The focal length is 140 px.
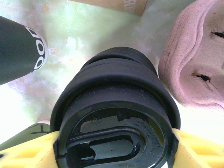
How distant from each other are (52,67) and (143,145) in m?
0.176

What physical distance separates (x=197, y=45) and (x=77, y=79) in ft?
0.316

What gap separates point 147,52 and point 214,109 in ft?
0.338

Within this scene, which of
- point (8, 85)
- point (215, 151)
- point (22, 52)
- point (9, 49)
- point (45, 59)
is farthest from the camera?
point (8, 85)

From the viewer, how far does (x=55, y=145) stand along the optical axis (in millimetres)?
73

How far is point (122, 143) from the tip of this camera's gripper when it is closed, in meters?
0.014

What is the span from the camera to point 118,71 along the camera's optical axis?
0.253 feet

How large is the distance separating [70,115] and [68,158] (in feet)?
0.091

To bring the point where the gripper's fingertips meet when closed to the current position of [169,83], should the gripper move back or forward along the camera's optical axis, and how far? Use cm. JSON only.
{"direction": "forward", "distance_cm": 2.3}

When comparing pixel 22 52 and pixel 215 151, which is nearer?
pixel 215 151

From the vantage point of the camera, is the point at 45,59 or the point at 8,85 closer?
the point at 45,59

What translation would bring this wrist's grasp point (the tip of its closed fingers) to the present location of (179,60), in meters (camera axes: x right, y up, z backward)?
(0.052, 0.056, -0.015)

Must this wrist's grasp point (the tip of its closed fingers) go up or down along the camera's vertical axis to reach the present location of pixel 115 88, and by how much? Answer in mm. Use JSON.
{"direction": "up", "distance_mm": 34}

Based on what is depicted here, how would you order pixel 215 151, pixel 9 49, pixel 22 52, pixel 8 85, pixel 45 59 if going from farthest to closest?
pixel 8 85, pixel 45 59, pixel 22 52, pixel 9 49, pixel 215 151

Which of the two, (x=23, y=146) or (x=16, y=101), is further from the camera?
(x=16, y=101)

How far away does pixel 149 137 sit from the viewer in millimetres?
78

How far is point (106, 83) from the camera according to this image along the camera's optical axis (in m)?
0.079

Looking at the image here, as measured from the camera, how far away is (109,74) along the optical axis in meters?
0.076

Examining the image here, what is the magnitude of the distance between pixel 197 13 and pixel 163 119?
8.3 centimetres

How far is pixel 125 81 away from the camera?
3.04 inches

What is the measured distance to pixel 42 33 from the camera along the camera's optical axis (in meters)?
0.193

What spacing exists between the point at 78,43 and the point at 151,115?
157mm

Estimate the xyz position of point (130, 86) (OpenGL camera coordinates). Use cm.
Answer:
(1.0, -0.1, -7.8)

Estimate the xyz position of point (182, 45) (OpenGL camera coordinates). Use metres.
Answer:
(0.054, 0.030, -0.105)

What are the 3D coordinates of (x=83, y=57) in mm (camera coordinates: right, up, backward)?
(-42, 38, -196)

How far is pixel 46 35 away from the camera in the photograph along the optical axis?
194 mm

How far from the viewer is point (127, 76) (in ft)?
0.247
